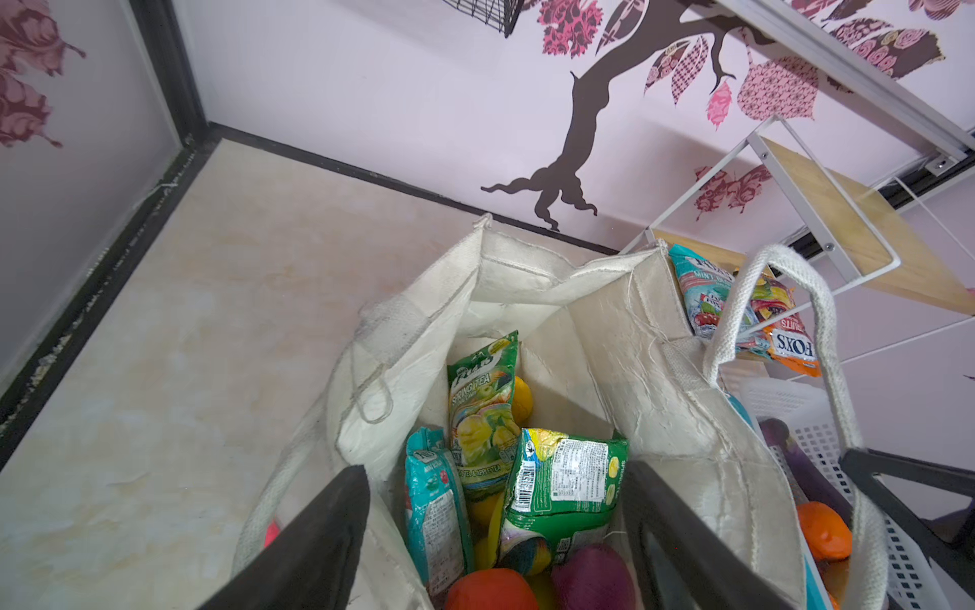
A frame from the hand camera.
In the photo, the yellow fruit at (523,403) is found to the right of the gripper.
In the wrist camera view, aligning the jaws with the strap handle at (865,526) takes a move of 25.1 cm to the right and 14.7 cm down.
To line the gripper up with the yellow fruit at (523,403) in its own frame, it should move 4.5 cm to the right and 24.0 cm down.
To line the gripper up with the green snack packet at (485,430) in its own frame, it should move 0.4 cm to the left and 19.1 cm down.
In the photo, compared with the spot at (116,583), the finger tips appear higher.
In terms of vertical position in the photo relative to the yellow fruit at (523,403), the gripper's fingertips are further down.
